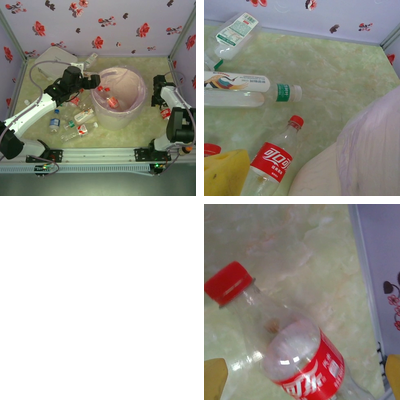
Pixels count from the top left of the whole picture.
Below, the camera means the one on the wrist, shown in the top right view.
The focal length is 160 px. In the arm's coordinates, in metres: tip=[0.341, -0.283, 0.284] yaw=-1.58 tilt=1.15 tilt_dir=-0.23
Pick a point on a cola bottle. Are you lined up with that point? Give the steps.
Cola bottle: at (271, 161)
Going straight down, the gripper lands at: (264, 184)
Offset right in the image ≈ 0.001 m
Offset up in the image ≈ 0.031 m
Image right, in the arm's axes = (cos(yaw), sin(yaw)) = (cos(-1.58), sin(-1.58)) = (-0.009, -1.000)
Image up, in the arm's axes = (-sin(yaw), cos(yaw)) = (1.000, -0.009)
Move = offset right × image right + offset up × image up = 0.001 × (-0.009, -1.000) + 0.031 × (1.000, -0.009) = (0.031, -0.001) m
Goal = tip + move = (0.341, -0.283) + (0.031, -0.001) = (0.372, -0.284) m
Distance to move = √(0.031² + (-0.001)²) = 0.031 m
Lined up (within 0.02 m)? 0.031 ≥ 0.02, so no
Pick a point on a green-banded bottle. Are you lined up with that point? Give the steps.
Green-banded bottle: at (241, 87)
Going straight down, the gripper lands at: (264, 184)
Offset right in the image ≈ -0.080 m
Offset up in the image ≈ 0.152 m
Image right, in the arm's axes = (cos(yaw), sin(yaw)) = (cos(-1.58), sin(-1.58)) = (-0.009, -1.000)
Image up, in the arm's axes = (-sin(yaw), cos(yaw)) = (1.000, -0.009)
Move = offset right × image right + offset up × image up = -0.080 × (-0.009, -1.000) + 0.152 × (1.000, -0.009) = (0.153, 0.079) m
Goal = tip + move = (0.341, -0.283) + (0.153, 0.079) = (0.494, -0.204) m
Distance to move = √(0.153² + 0.079²) = 0.172 m
Lined up (within 0.02 m)? 0.172 ≥ 0.02, so no
